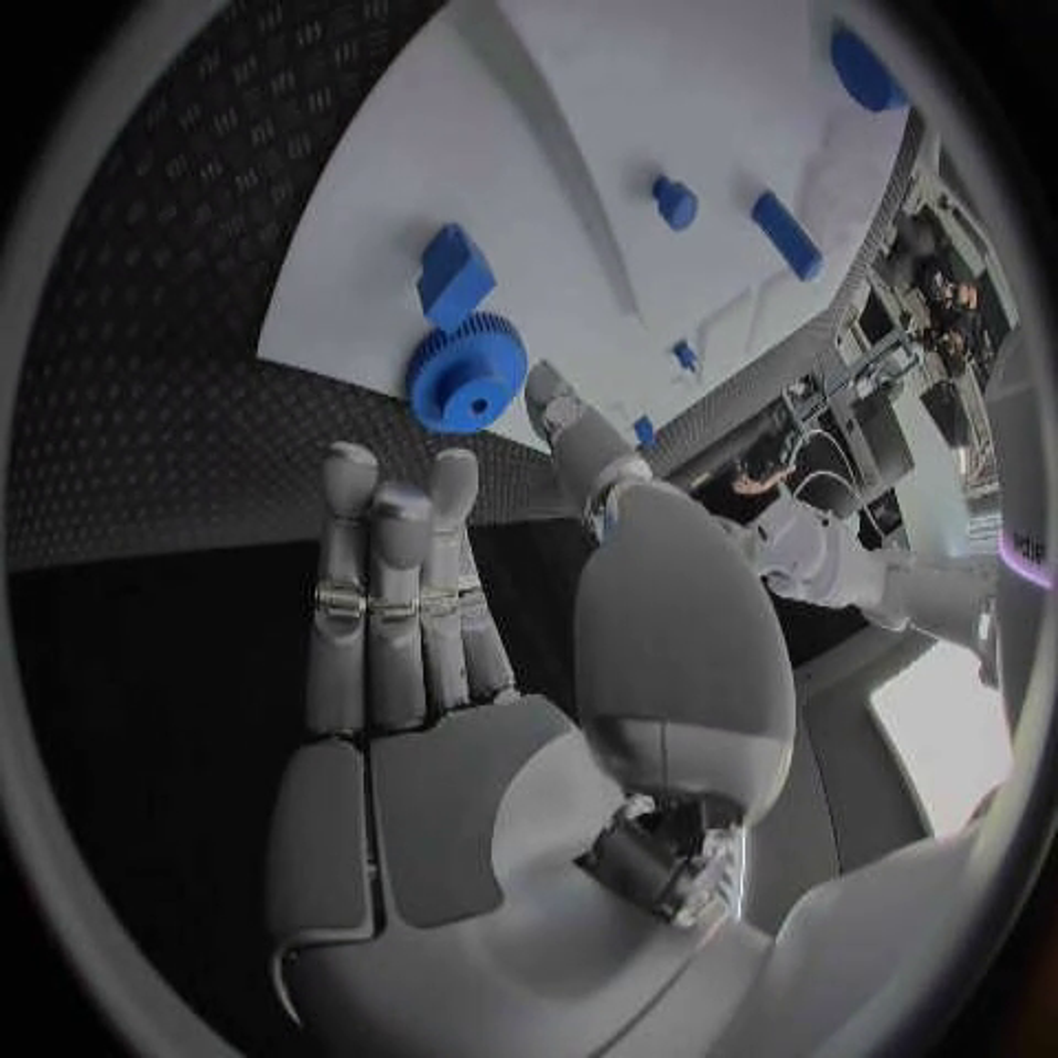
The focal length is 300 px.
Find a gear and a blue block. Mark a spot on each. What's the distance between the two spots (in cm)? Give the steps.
Gear: at (463, 378), depth ≈ 12.2 cm
Blue block: at (452, 272), depth ≈ 7.3 cm
Gap in the image plane ≈ 0.9 cm
Depth gap = 12.2 − 7.3 = 4.9 cm
Straight-line distance = √(gap in the image plane² + depth gap²) = √(0.9² + 4.9²) = 5.0 cm
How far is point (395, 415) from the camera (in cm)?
15.6
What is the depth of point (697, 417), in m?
0.40
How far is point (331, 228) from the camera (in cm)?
6.2
